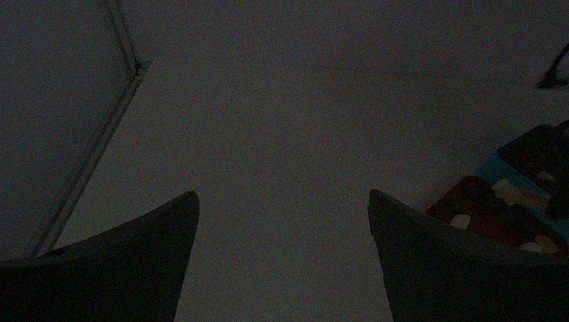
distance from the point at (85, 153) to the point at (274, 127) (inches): 13.7
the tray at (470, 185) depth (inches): 18.7
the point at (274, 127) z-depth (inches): 21.5
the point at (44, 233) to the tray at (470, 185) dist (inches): 26.5
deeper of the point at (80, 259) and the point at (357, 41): point at (357, 41)
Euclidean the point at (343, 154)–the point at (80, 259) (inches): 18.8
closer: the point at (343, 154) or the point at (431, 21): point at (343, 154)
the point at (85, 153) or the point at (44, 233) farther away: point at (85, 153)
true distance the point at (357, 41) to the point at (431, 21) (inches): 6.2
